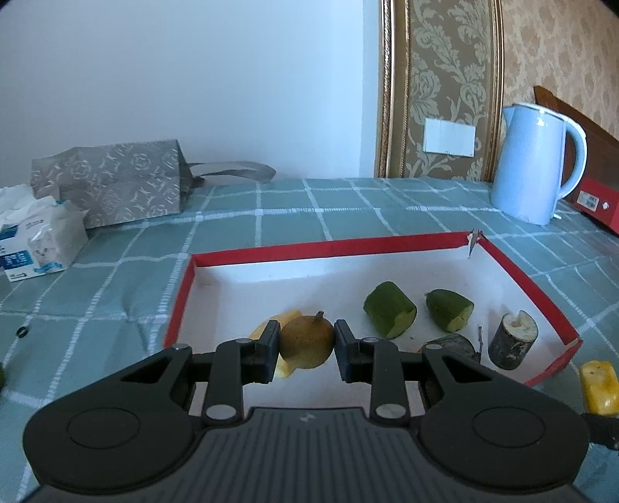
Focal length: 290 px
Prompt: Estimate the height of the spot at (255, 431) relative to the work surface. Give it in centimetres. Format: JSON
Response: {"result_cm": 10.9}

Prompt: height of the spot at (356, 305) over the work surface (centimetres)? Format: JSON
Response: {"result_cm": 0.0}

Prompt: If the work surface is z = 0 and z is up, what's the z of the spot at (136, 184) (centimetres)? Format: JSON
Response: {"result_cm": 5.8}

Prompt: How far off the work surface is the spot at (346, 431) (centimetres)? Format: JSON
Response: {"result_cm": 10.9}

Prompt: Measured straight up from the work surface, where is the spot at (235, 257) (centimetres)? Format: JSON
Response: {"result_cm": 2.7}

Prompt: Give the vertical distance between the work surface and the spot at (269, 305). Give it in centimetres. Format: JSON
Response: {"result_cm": 0.0}

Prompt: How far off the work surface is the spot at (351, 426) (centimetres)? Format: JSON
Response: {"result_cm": 10.9}

